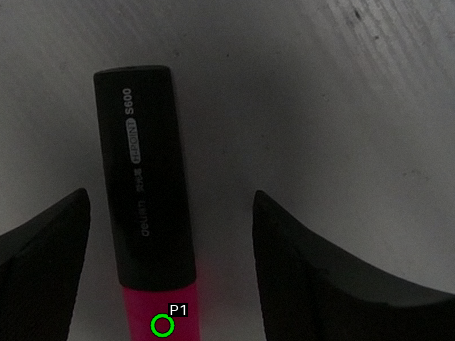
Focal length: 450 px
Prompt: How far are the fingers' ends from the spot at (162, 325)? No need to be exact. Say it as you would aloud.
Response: four centimetres

